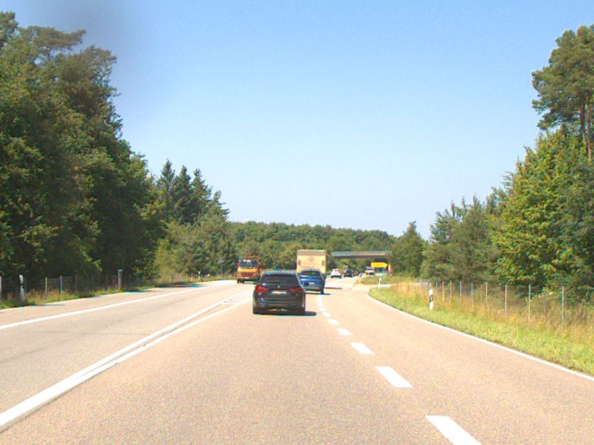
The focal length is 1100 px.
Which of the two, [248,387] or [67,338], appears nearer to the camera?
[248,387]

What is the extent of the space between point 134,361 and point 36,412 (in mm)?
6455

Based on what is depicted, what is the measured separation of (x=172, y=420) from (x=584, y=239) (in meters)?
35.2

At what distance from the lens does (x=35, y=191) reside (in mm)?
65376

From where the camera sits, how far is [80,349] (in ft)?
64.8

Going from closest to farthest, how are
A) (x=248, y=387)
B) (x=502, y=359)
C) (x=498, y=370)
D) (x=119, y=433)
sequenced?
(x=119, y=433) → (x=248, y=387) → (x=498, y=370) → (x=502, y=359)

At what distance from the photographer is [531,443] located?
32.2 feet

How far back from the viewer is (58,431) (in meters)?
9.99

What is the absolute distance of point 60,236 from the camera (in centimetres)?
6681

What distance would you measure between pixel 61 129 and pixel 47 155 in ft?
6.37

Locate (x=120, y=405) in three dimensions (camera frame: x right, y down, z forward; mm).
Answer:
(-1950, 1921, 12003)

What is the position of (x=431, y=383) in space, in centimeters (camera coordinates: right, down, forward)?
(184, 210, 1495)

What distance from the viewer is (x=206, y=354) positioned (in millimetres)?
19412

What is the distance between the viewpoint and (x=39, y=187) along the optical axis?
65153mm

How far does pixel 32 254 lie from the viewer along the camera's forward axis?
6516cm

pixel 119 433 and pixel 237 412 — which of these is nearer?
pixel 119 433

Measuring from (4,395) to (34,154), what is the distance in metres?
52.5

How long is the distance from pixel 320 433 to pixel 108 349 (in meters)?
10.3

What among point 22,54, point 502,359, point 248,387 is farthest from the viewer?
point 22,54

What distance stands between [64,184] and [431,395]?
55388 millimetres

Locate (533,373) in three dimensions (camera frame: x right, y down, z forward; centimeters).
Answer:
(371, 226, 1711)

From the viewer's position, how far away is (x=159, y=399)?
41.5 ft
